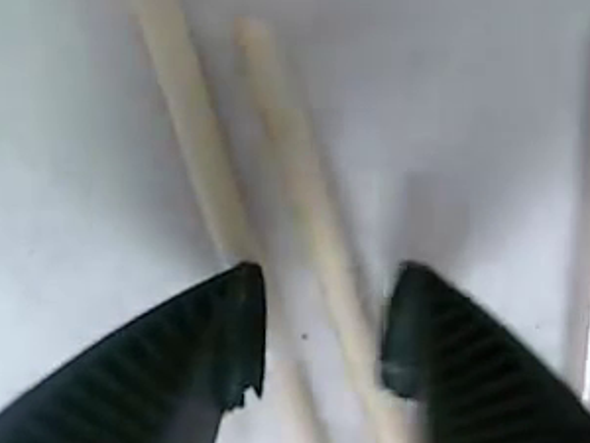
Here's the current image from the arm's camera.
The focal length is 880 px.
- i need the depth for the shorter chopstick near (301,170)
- 14.3 cm.
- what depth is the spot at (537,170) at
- 14.8 cm.
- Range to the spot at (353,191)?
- 14.6 cm.
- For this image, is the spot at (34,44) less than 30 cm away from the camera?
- Yep.
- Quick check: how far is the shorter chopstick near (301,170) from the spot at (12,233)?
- 4.6 cm.
